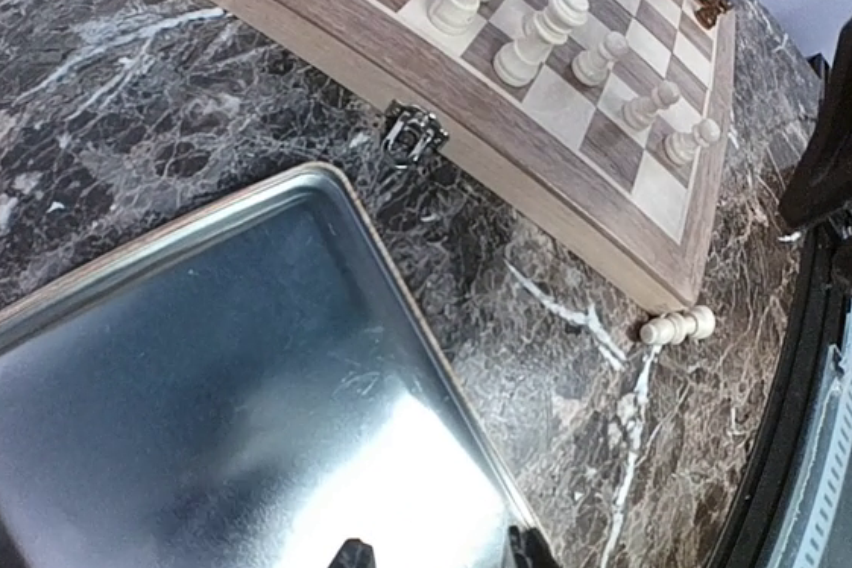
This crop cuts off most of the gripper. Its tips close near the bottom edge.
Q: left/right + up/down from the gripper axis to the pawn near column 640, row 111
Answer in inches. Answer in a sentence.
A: The in-plane displacement from the gripper axis to the pawn near column 640, row 111 amounts to 3.6 inches right and 2.7 inches up.
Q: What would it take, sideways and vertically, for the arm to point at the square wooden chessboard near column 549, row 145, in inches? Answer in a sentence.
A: In the plane at right angles to the fingers, the tool must move to align with the square wooden chessboard by 1.7 inches right and 2.2 inches up.
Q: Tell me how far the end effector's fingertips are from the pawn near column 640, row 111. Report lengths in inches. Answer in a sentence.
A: Measured at the fingertips, my distance to the pawn near column 640, row 111 is 8.0 inches.
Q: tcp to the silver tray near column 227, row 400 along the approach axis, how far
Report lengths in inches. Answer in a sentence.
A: Projected onto the approach axis, the distance from the fingertips to the silver tray comes to 2.4 inches.
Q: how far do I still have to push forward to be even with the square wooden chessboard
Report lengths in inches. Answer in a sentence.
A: Projected onto the approach axis, the distance from the fingertips to the square wooden chessboard comes to 5.6 inches.
